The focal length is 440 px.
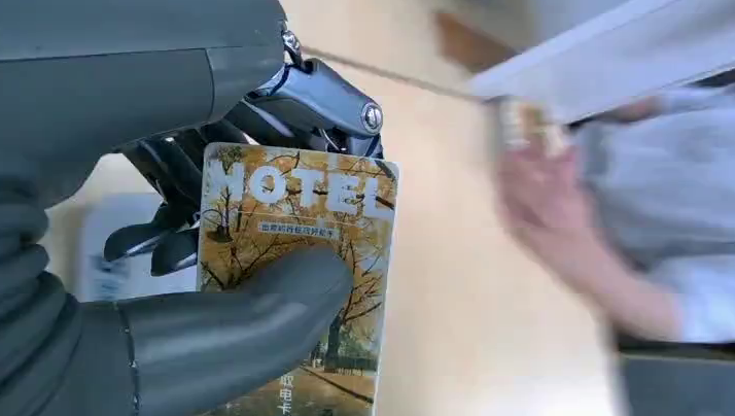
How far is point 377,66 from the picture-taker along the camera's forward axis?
0.317 m

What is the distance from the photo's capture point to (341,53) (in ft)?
0.966

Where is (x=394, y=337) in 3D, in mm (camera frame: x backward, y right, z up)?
(-280, 17, -81)

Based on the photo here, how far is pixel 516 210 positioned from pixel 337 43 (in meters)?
0.221

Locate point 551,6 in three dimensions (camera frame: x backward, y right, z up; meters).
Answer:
(-0.566, 0.235, 0.258)

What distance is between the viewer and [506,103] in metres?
0.417

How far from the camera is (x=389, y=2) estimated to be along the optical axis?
0.343 metres

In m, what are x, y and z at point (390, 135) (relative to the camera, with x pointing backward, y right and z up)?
(-0.311, 0.016, 0.051)

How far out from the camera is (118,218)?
18.0 cm

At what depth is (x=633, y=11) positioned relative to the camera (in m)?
0.308

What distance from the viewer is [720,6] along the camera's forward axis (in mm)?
307

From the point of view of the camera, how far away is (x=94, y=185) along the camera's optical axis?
0.175 metres

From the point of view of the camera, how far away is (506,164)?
0.406 meters
